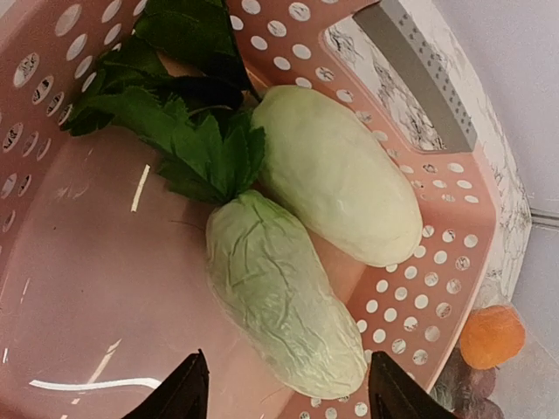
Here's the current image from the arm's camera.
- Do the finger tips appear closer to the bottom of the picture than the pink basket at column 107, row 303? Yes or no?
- Yes.
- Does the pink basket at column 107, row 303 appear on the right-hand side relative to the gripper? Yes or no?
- No
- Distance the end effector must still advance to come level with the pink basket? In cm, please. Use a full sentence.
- The approach-axis offset between the TCP and the pink basket is 2.6 centimetres.
